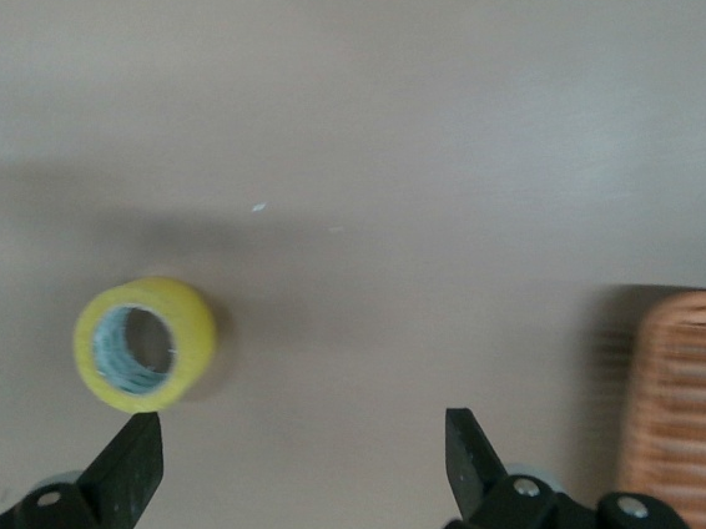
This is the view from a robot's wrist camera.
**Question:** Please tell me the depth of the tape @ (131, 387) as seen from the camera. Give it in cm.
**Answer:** Roughly 40.5 cm.

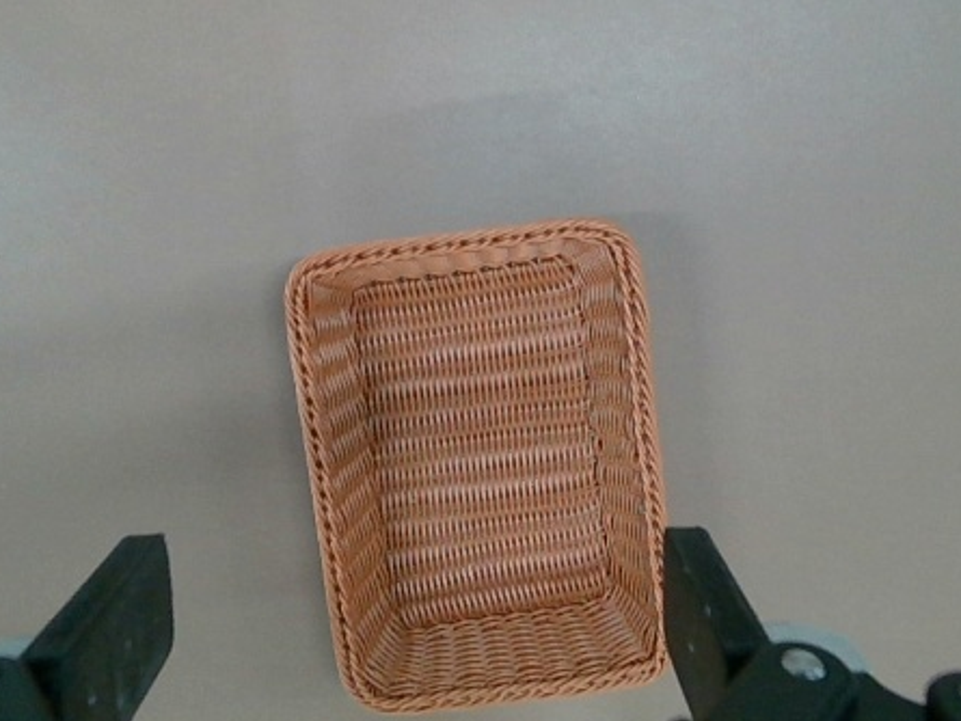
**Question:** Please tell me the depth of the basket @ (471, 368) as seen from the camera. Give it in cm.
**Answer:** Roughly 63.5 cm.

